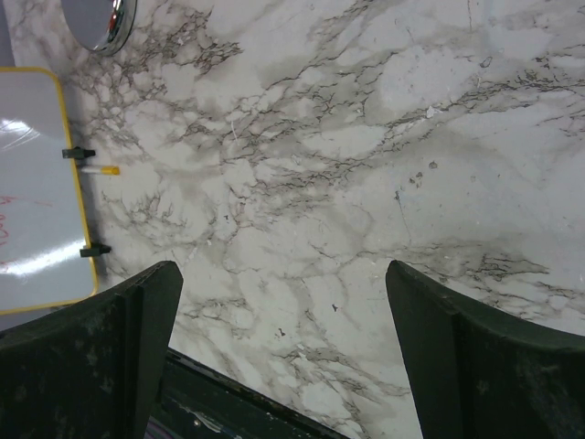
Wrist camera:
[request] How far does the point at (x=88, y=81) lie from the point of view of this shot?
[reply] Somewhere near 50.6 cm.
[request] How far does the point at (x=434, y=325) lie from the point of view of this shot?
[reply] Somewhere near 9.7 cm.
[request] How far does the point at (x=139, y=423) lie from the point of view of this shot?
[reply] Somewhere near 11.0 cm.
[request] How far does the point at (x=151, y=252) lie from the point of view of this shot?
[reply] Somewhere near 49.9 cm.
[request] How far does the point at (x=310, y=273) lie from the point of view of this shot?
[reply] Somewhere near 34.5 cm.
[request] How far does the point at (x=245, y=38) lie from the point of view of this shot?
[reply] Somewhere near 33.3 cm.
